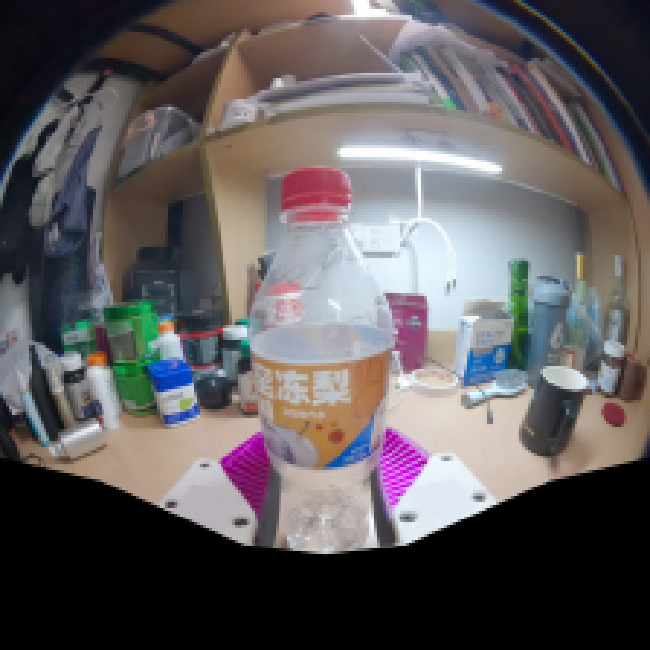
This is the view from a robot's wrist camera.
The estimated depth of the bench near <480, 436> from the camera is 0.27 m.
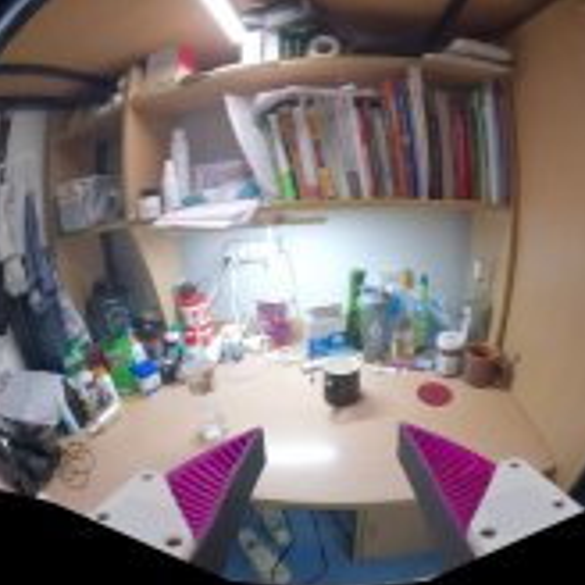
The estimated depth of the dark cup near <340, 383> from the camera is 0.70 m.
